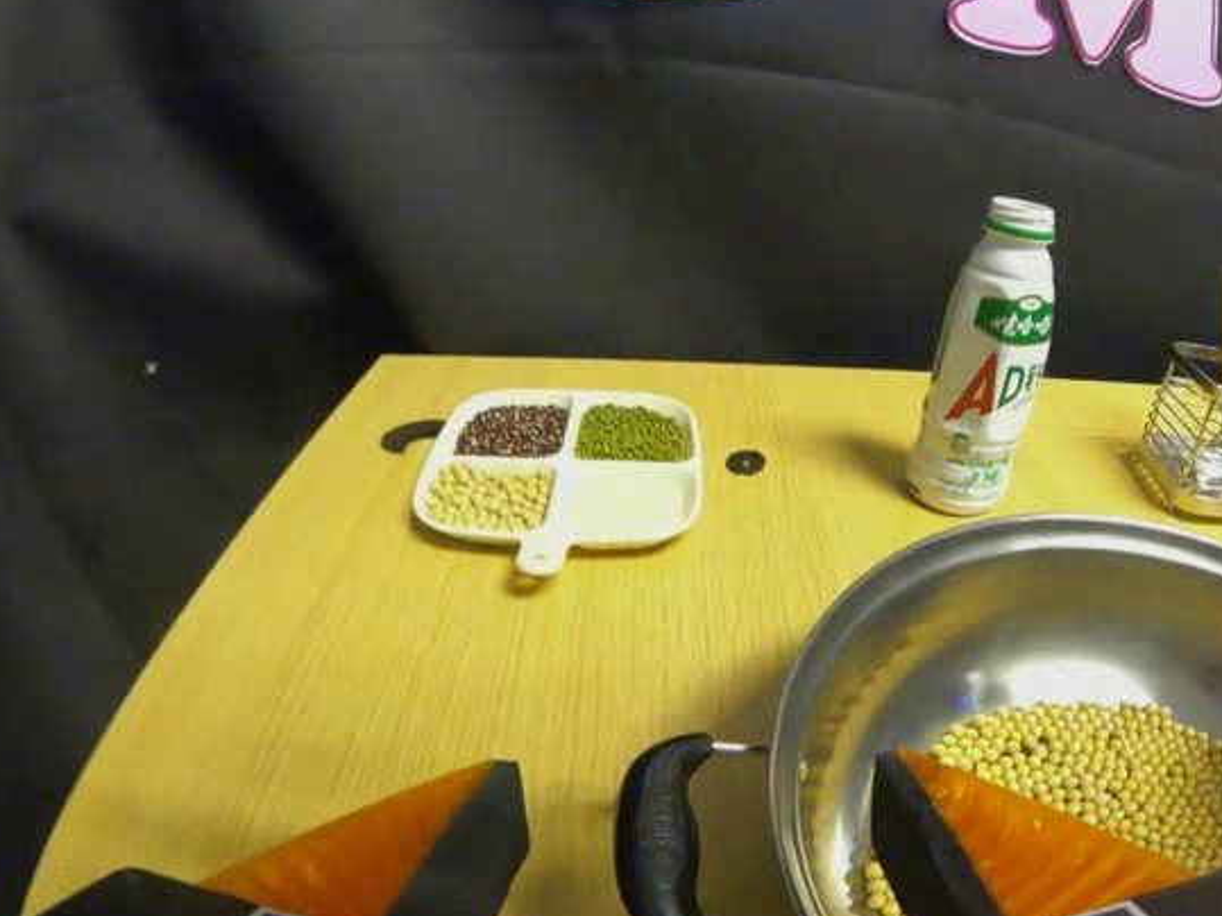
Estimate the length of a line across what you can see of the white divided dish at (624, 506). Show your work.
True span ≈ 16.0 cm
Edges: (416, 482), (701, 482)
Span in pixels = 701 - 416 = 285 px
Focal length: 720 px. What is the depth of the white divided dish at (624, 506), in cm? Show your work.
Depth = focal length × true span / span in pixels = 720 × 16.0 / 285 = 40.4 cm
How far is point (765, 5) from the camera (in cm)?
49.0
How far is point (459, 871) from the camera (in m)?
0.102
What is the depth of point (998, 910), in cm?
7.8
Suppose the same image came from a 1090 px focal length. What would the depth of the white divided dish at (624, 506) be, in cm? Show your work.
Depth = focal length × true span / span in pixels = 1090 × 16.0 / 285 = 61.2 cm
